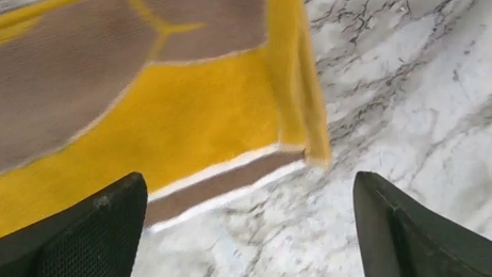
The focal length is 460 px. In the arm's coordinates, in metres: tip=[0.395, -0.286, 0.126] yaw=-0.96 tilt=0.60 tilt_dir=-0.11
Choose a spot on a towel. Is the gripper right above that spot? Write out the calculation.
Towel: at (146, 75)
Going straight down, the gripper lands at: (176, 89)
Gap right in the picture: about -0.013 m
Gap up in the picture: about 0.011 m
Picture right, in the arm's axes = (cos(yaw), sin(yaw)) = (cos(-0.96), sin(-0.96)) = (0.574, -0.819)
Picture up, in the arm's axes = (-sin(yaw), cos(yaw)) = (0.819, 0.574)
Move = gap right * picture right + gap up * picture up = -0.013 * (0.574, -0.819) + 0.011 * (0.819, 0.574) = (0.002, 0.017) m
New position = tip + move = (0.395, -0.286) + (0.002, 0.017) = (0.397, -0.269) m
Distance to move = sqrt(0.002^2 + 0.017^2) = 0.017 m
Lined up (within 0.02 m)? 0.017 < 0.02, so yes
